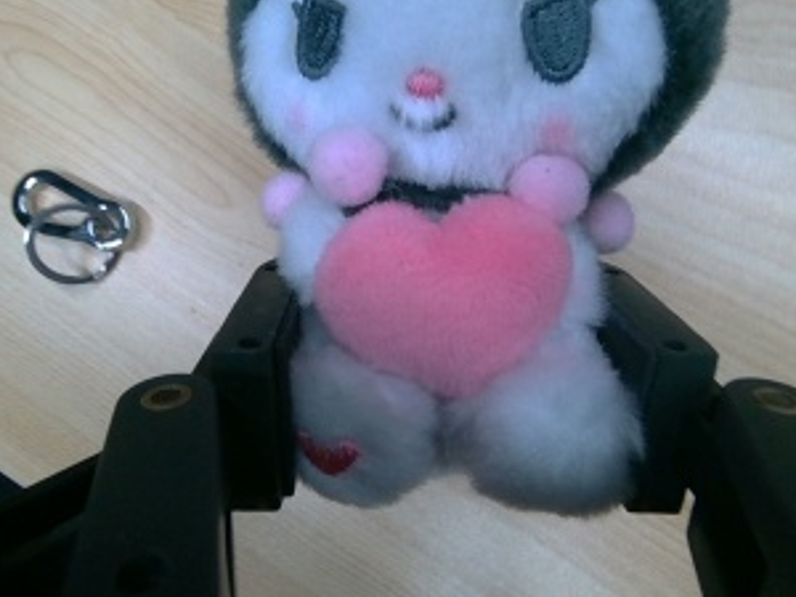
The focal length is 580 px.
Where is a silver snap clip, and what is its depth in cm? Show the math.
Location: (86, 218)
Endpoints: (15, 206), (117, 257)
Size in the image = sqrt((117 - 15)^2 + (257 - 206)^2) = 114 px
Physical size ≈ 4.3 cm
Depth = focal length * physical size / size in the image = 580 * 4.3 / 114 = 21.9 cm
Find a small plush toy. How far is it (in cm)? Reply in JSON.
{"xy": [465, 88], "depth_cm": 7.7}
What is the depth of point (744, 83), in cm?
19.0
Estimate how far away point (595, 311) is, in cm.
8.5
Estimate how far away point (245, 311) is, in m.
0.086
